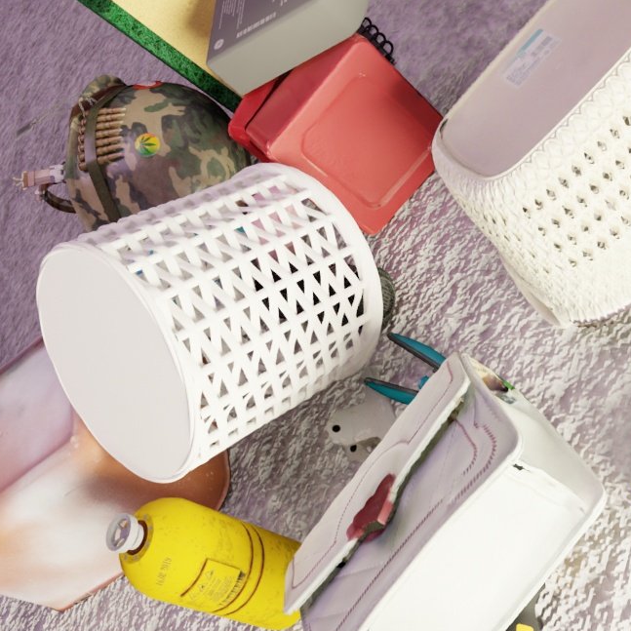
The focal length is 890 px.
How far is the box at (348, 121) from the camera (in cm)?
76.8
